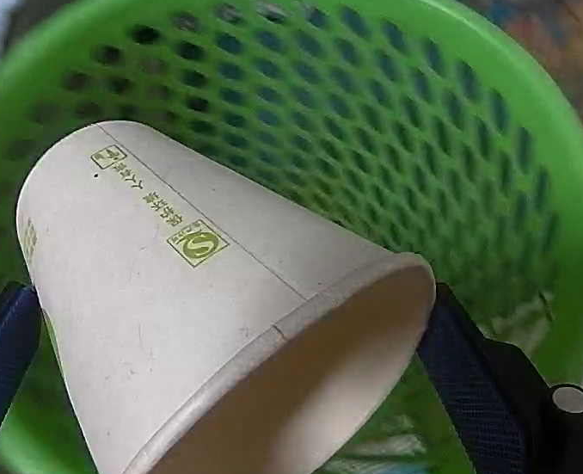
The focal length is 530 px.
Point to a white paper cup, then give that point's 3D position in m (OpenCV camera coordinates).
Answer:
(214, 323), at (-0.011, 0.013, 0.075)

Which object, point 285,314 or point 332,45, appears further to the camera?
point 332,45

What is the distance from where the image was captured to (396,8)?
0.250 m

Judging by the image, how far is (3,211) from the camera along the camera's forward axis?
198 millimetres

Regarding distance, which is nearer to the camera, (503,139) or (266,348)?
(266,348)

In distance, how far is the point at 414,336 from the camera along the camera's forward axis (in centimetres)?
10.8

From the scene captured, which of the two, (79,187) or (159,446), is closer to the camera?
(159,446)

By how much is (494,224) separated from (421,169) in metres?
0.067

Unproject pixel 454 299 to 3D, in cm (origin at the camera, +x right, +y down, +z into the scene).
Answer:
(3.4, 1.4, 10.7)

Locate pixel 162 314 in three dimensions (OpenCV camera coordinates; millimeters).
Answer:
(-19, 12, 79)

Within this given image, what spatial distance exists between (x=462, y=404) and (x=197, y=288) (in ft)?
0.183

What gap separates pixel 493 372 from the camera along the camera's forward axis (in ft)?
0.285

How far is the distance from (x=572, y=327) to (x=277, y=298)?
138 millimetres

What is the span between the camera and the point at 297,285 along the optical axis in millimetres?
78

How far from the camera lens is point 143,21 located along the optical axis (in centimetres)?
24.5

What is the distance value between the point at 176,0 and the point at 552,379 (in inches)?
9.47

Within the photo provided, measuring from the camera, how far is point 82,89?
24.0cm

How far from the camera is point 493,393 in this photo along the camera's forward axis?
0.084 metres

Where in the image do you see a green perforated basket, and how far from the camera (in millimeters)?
(506,73), 227 millimeters
